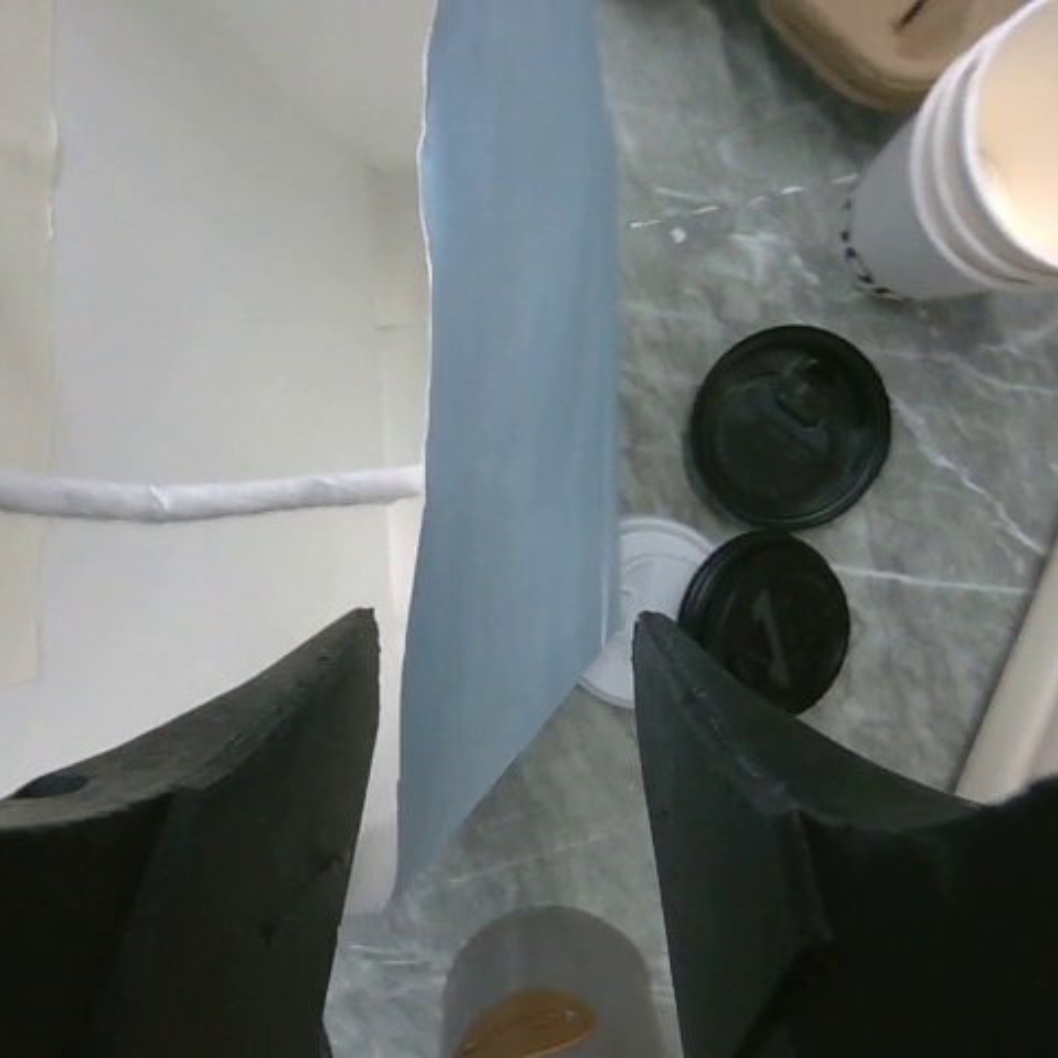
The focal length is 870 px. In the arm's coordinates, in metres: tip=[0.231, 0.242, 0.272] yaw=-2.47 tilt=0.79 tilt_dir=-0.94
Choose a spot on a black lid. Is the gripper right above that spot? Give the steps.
Black lid: at (792, 417)
Spot straight below the gripper: (511, 517)
Offset right in the picture ≈ 0.130 m
Offset up in the picture ≈ 0.046 m
Picture right, in the arm's axes = (cos(yaw), sin(yaw)) = (cos(-2.47), sin(-2.47)) = (-0.783, -0.622)
Picture up, in the arm's axes = (-sin(yaw), cos(yaw)) = (0.622, -0.783)
Move = offset right * picture right + offset up * picture up = 0.130 * (-0.783, -0.622) + 0.046 * (0.622, -0.783) = (-0.073, -0.117) m
New position = tip + move = (0.231, 0.242) + (-0.073, -0.117) = (0.158, 0.125) m
Distance to move = sqrt((-0.073)^2 + (-0.117)^2) = 0.138 m
Lined up (within 0.02 m)? 0.138 >= 0.02, so no
